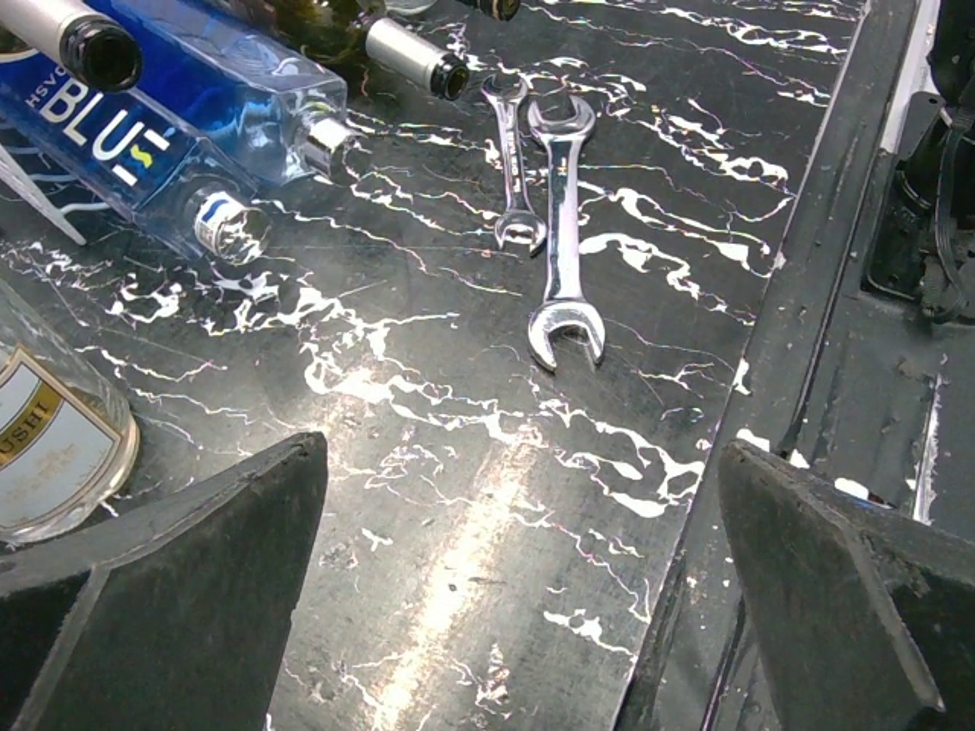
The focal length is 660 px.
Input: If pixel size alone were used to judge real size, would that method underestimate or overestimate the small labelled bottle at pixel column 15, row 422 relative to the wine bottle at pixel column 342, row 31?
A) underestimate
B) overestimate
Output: B
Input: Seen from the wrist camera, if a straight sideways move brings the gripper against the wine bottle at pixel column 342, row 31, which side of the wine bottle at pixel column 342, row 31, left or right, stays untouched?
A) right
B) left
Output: B
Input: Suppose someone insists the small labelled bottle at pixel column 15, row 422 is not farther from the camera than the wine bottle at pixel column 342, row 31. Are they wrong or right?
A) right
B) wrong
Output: A
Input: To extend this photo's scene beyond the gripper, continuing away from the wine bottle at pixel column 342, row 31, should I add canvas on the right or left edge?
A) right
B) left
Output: A
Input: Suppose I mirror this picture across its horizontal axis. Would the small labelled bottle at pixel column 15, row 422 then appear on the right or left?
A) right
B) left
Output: B
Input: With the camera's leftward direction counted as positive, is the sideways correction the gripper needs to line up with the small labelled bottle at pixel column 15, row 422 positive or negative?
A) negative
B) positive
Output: B
